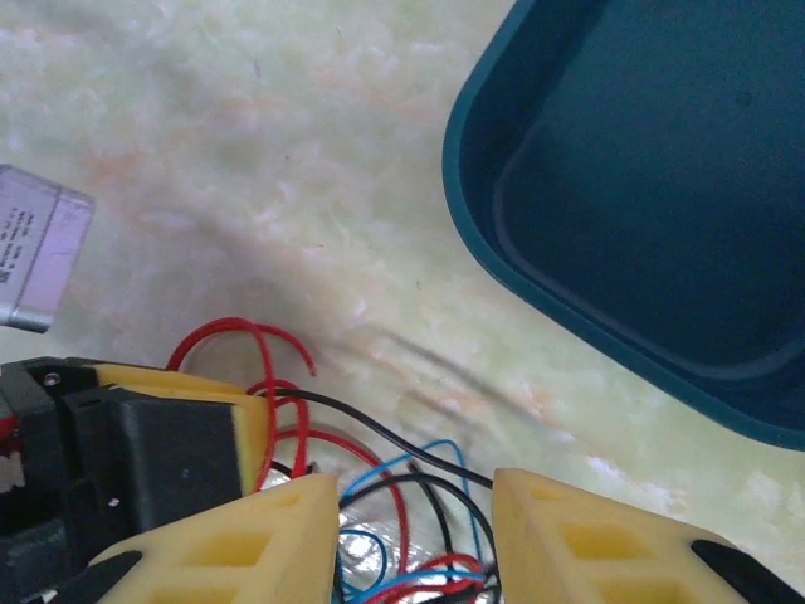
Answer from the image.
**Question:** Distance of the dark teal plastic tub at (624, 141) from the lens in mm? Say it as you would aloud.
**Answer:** Two hundred four millimetres

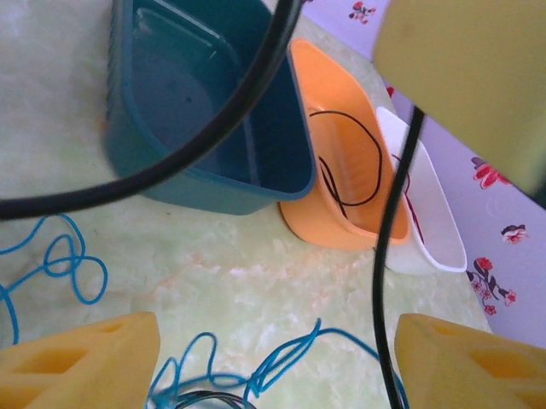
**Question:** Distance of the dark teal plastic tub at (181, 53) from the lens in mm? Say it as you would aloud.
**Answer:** Three hundred twenty-three millimetres

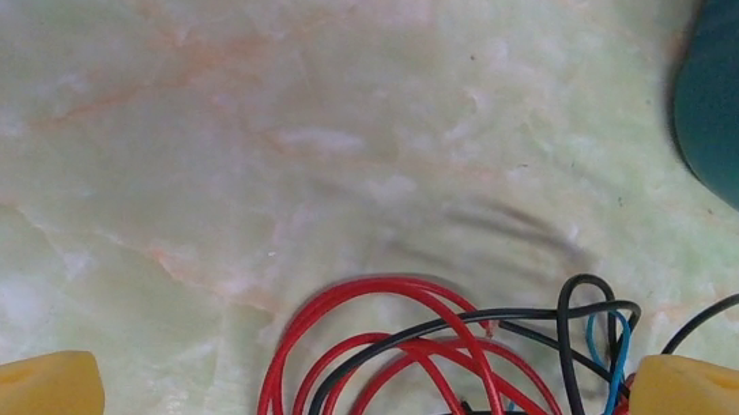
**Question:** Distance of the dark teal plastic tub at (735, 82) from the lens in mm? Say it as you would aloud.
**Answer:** Two hundred two millimetres

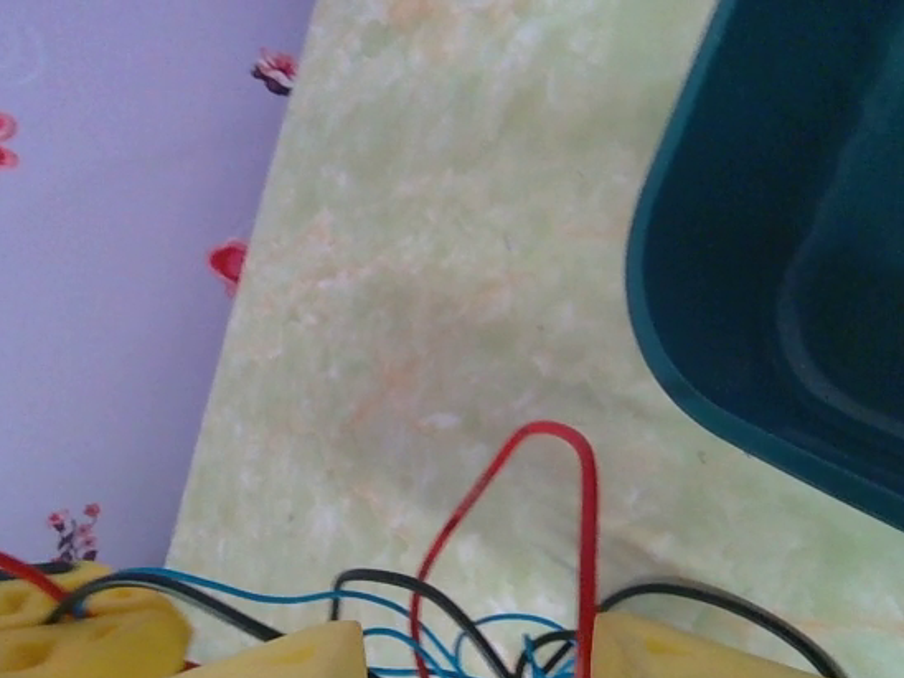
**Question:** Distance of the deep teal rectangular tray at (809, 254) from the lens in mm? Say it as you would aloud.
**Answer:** One hundred eighty-three millimetres

